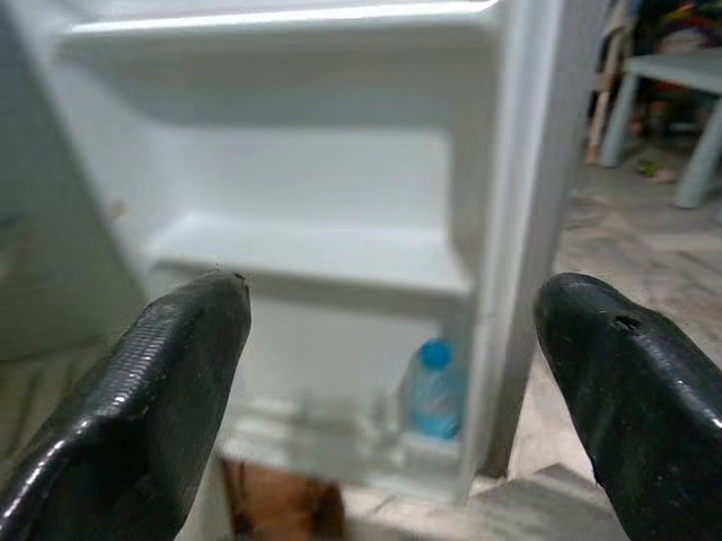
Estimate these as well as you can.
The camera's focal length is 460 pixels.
how far away is pixel (571, 496) from the camera in this shot
Options: 33.8 inches | 70.0 inches
33.8 inches
Which is the more distant of pixel (32, 23) and pixel (581, 419)?
Options: pixel (581, 419) | pixel (32, 23)
pixel (32, 23)
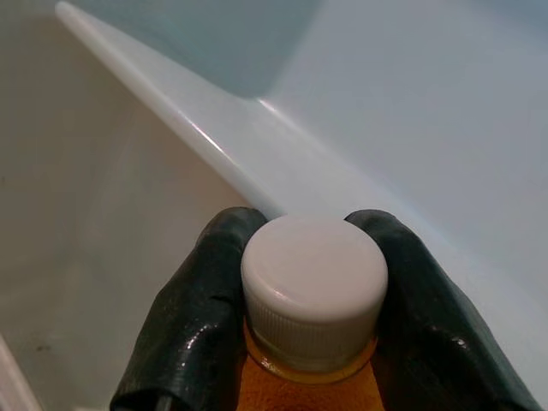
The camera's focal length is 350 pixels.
how far away is pixel (342, 174) from the camera in this shot
Options: 2.0 inches | 9.8 inches | 3.4 inches | 5.8 inches
5.8 inches
Which is the more distant of the ribbed white cap @ (313, 288) and pixel (429, 204)?
Options: pixel (429, 204) | the ribbed white cap @ (313, 288)
pixel (429, 204)
